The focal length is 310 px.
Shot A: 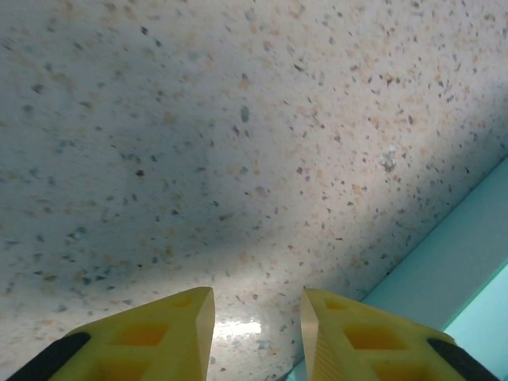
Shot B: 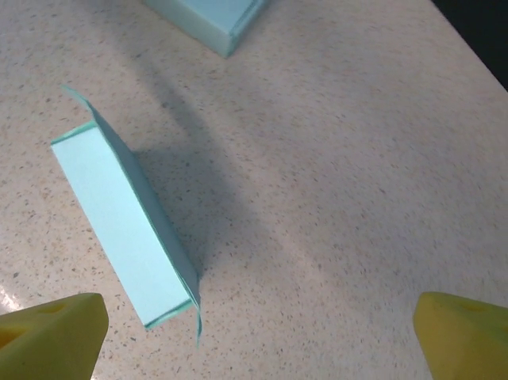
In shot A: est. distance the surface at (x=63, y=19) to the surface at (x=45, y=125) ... 3 centimetres.
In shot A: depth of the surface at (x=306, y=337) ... 9 centimetres.
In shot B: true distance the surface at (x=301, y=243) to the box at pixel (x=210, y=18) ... 27 centimetres.
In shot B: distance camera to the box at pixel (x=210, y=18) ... 33 centimetres.
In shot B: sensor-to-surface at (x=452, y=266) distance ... 40 centimetres.
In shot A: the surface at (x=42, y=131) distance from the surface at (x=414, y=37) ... 14 centimetres.
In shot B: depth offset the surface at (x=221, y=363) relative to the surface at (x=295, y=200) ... -5 centimetres.
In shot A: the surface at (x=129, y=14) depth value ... 10 centimetres.
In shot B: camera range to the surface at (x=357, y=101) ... 41 centimetres.
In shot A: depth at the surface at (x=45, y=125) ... 9 centimetres.
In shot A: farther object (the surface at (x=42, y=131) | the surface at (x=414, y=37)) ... The surface at (x=414, y=37).
